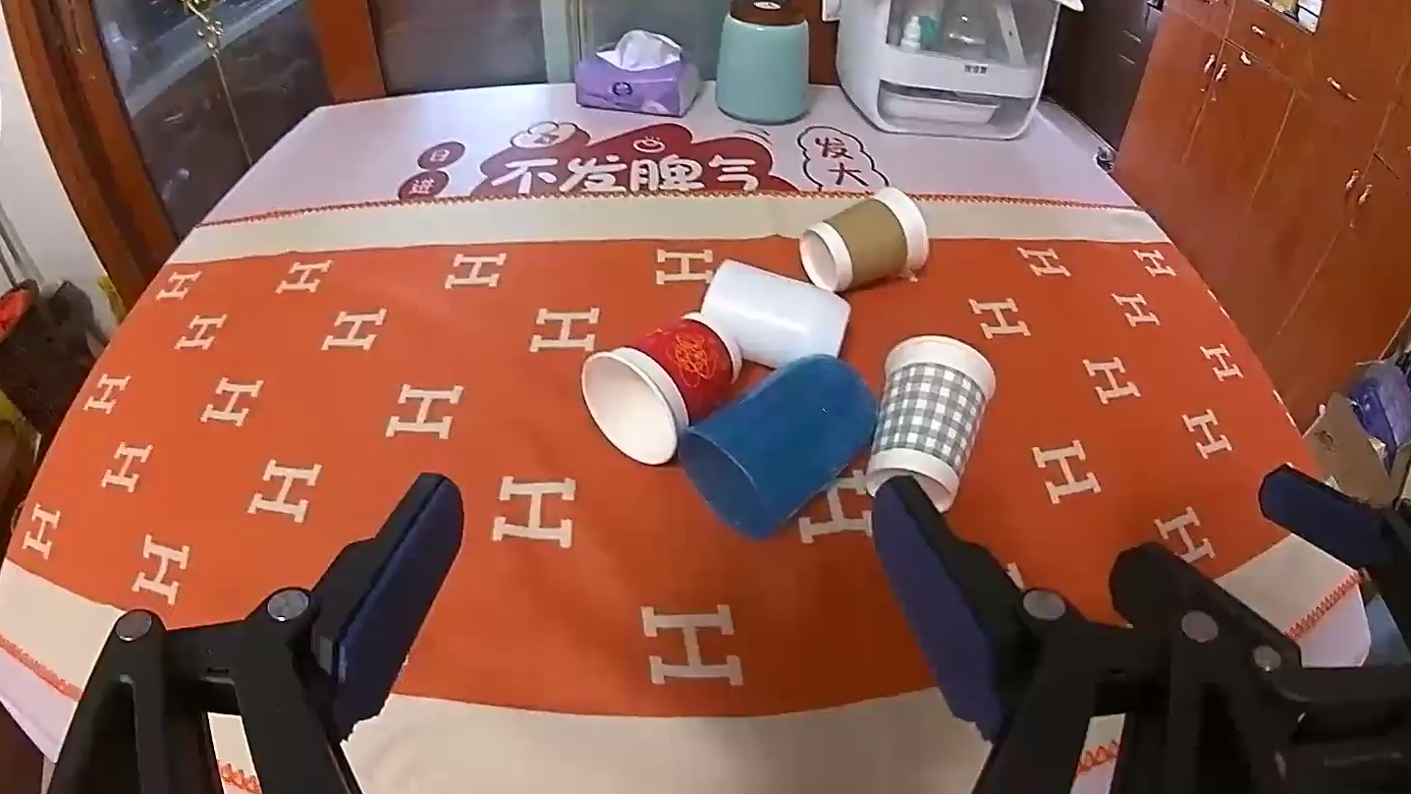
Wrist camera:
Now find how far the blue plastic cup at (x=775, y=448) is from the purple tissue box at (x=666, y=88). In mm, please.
528 mm.
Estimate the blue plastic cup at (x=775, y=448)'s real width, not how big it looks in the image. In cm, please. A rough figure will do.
7 cm.
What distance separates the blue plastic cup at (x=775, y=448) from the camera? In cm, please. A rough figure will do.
31 cm.
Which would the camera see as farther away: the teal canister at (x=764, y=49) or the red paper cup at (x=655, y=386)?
The teal canister.
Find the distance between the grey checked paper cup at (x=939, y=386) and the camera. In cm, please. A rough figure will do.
33 cm.
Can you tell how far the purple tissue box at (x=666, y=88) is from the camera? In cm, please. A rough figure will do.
70 cm.
